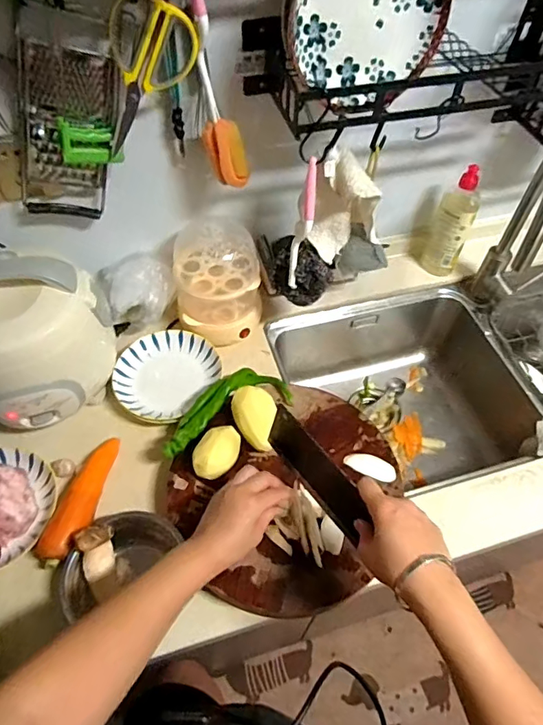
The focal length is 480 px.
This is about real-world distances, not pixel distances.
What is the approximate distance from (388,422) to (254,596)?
0.549 metres

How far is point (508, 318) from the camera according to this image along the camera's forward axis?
99.3cm

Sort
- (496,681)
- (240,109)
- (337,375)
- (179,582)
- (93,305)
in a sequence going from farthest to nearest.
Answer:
(337,375) > (240,109) > (93,305) > (179,582) > (496,681)

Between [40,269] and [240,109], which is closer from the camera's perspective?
[40,269]

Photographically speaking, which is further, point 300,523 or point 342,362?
point 342,362

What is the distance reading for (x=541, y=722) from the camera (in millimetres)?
349

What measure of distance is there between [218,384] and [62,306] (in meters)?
0.246

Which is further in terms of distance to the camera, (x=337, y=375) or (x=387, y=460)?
(x=337, y=375)

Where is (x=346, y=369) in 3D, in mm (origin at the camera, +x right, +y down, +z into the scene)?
(169, 16, 1073)

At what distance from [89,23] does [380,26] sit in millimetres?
346

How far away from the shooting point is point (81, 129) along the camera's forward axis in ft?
2.038

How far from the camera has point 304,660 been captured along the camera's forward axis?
1261mm

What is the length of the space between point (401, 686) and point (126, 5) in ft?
4.940

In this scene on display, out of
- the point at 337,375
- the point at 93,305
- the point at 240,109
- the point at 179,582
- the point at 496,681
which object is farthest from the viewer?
the point at 337,375

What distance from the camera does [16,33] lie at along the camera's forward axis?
1.778 feet

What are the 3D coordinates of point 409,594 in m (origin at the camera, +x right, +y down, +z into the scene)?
(0.119, 0.200, 0.414)

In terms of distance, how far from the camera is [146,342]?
81.3 centimetres

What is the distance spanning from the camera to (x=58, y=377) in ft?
2.190

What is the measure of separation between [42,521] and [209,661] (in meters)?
0.797

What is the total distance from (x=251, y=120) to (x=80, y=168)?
0.288 meters

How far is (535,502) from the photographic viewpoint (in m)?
0.704

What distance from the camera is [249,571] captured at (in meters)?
0.593

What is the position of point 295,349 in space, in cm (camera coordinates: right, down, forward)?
(4.7, -2.7, 95.1)
